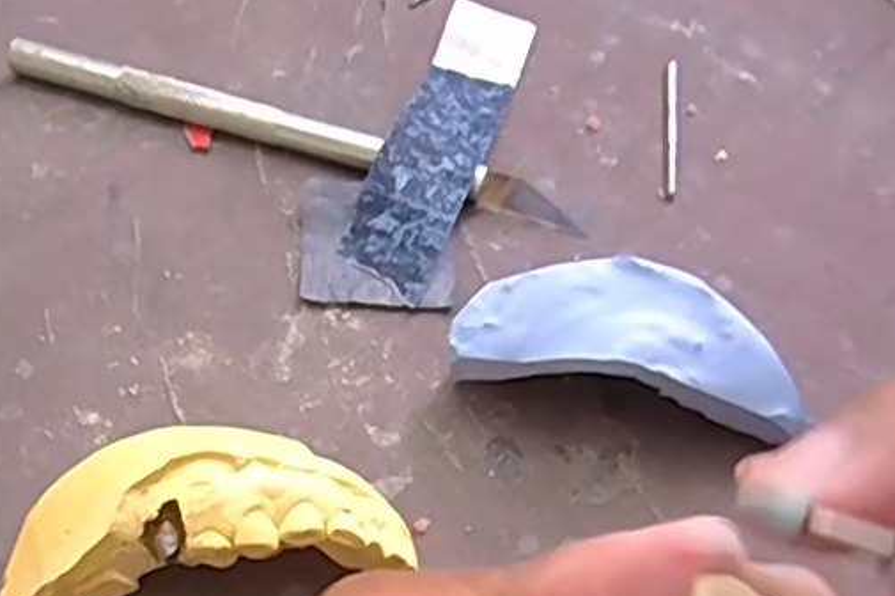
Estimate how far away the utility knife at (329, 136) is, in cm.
23.2
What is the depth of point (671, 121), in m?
0.240
